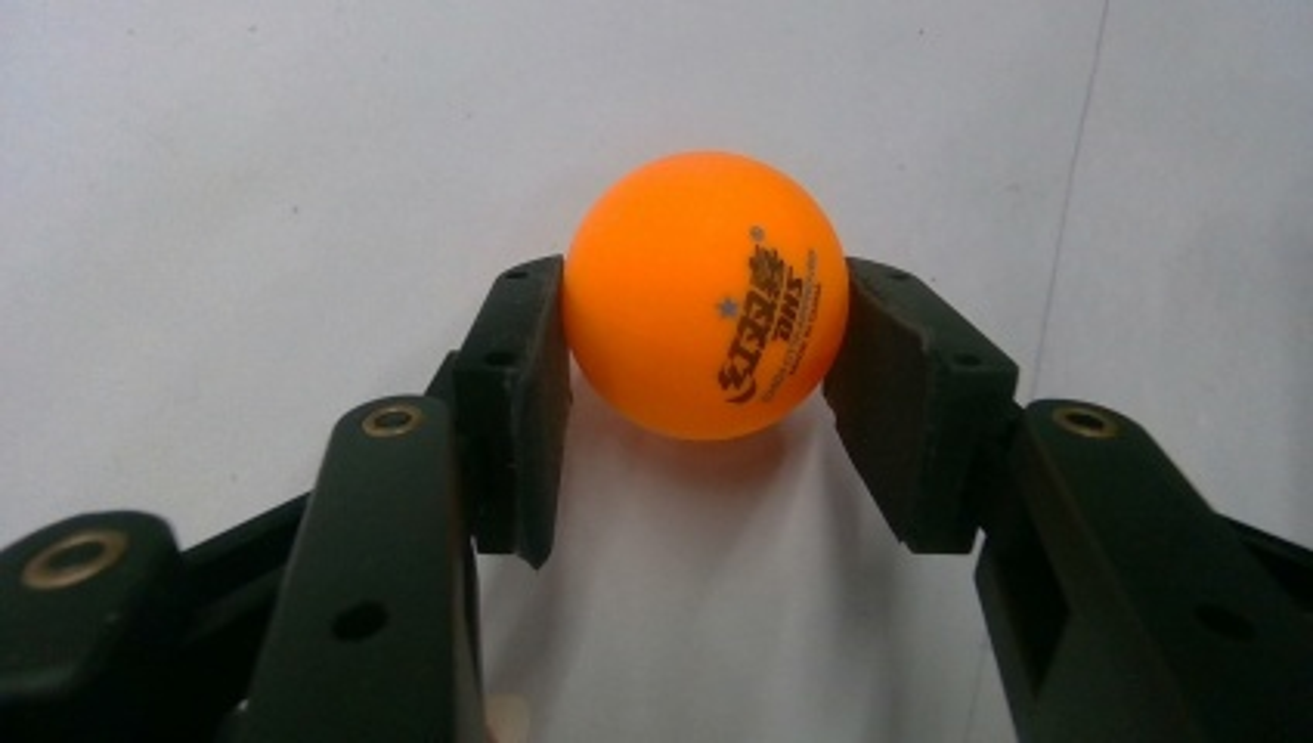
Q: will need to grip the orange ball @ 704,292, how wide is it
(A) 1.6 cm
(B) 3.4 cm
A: (B)
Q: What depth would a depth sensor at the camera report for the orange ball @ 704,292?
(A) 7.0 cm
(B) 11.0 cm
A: (A)
